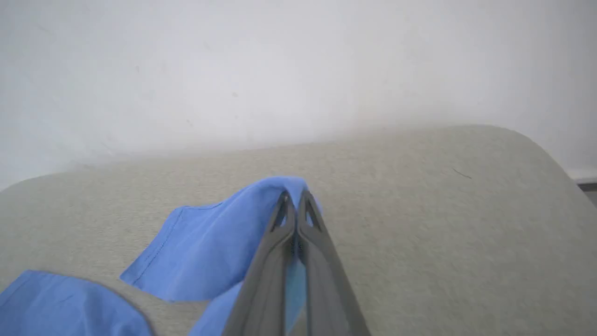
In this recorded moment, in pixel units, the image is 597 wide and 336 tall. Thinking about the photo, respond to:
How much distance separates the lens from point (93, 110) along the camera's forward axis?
46.0 centimetres

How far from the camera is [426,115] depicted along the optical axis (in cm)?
43.9

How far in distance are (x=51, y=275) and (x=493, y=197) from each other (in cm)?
56.0

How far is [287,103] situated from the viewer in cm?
43.3

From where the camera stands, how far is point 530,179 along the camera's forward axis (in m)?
0.278

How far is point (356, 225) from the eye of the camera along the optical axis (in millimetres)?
263

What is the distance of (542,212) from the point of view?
0.247 meters

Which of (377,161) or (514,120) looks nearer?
(377,161)

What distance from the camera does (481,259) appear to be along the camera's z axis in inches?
8.63

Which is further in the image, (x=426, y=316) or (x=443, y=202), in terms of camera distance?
(x=443, y=202)

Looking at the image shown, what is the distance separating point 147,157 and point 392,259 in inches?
22.76

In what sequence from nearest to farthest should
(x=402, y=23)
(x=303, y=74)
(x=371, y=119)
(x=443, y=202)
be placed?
(x=443, y=202) → (x=402, y=23) → (x=303, y=74) → (x=371, y=119)

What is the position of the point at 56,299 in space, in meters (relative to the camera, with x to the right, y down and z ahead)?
(-0.283, 0.155, 0.254)

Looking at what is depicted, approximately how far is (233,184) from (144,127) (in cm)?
29.6

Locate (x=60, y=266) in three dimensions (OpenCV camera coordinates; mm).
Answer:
(-312, 131, 288)

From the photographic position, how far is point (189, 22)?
33.1 cm

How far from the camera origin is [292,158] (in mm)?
372

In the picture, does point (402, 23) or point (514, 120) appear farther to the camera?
point (514, 120)

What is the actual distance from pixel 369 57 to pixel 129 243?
0.437m

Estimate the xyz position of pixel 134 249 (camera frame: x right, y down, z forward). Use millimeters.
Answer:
(-208, 105, 288)

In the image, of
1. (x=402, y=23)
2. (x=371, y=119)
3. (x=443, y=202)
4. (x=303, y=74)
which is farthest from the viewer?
(x=371, y=119)

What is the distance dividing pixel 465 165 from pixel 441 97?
165mm

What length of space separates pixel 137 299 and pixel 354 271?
0.232 metres
